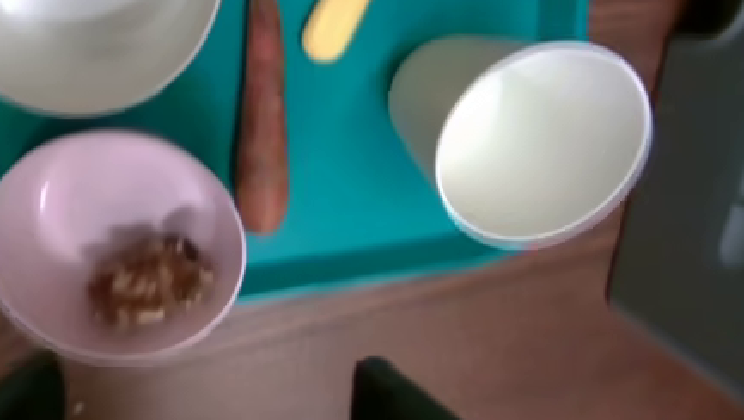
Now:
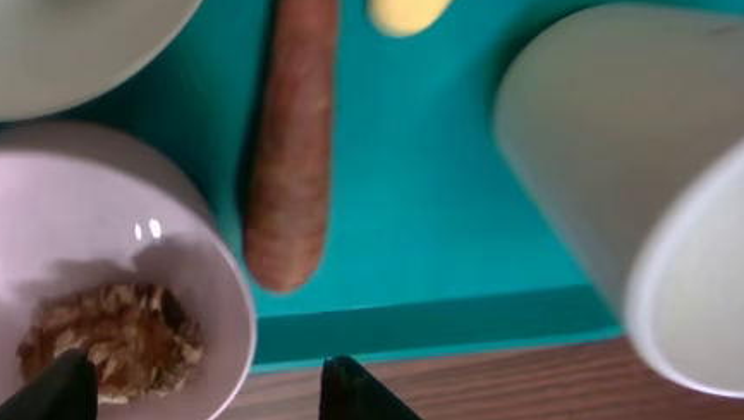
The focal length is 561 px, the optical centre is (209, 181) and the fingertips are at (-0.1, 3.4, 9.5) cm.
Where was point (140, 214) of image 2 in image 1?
[168, 185]
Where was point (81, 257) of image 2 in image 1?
[128, 222]
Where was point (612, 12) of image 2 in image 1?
[445, 40]
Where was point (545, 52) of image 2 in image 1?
[414, 65]
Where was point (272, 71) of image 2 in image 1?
[246, 85]
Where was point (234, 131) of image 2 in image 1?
[225, 128]
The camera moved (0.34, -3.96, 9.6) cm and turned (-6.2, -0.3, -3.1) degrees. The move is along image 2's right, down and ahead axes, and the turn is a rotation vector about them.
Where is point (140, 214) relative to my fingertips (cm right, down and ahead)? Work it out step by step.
In image 1: (168, 185)
Lens distortion: small
Without the rotation = (168, 185) rotated by (6.2, 0.3, 3.1) degrees = (172, 122)
Disparity in y = 122 - 214 = -92 px
Pixels from centre = 122 - 181 = -59 px
Depth = (focal length × move down - pixels from centre × move ahead) / disparity = (561 × (-3.96) - (-59) × 9.6) / (-92) = (-2221.56 - (-566.4)) / (-92) = -1655.16 / (-92) = 18.0 cm
Right of the camera = (x - centre x) × depth / focal length = (140 - 209) × 18.0 / 561 = -2.2 cm
Down from the camera = (y - centre y) × depth / focal length = (214 - 181) × 18.0 / 561 = 1.1 cm
From the fingertips = (right, down, depth) - fingertips = (-2.2, 1.1, 18.0) - (-0.1, 3.4, 9.5) = (-2.1, -2.3, 8.5) cm
Between the fingers? no
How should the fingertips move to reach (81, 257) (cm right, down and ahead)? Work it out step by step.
In image 1: (128, 222)
Lens distortion: small
Without the rotation = (128, 222) rotated by (6.2, 0.3, 3.1) degrees = (131, 157)
Disparity in y = 157 - 257 = -100 px
Pixels from centre = 157 - 181 = -24 px
Depth = (focal length × move down - pixels from centre × move ahead) / disparity = (561 × (-3.96) - (-24) × 9.6) / (-100) = (-2221.56 - (-230.4)) / (-100) = -1991.16 / (-100) = 19.9 cm
Right of the camera = (x - centre x) × depth / focal length = (81 - 209) × 19.9 / 561 = -4.5 cm
Down from the camera = (y - centre y) × depth / focal length = (257 - 181) × 19.9 / 561 = 2.7 cm
From the fingertips = (right, down, depth) - fingertips = (-4.5, 2.7, 19.9) - (-0.1, 3.4, 9.5) = (-4.4, -0.7, 10.4) cm
Between the fingers? no
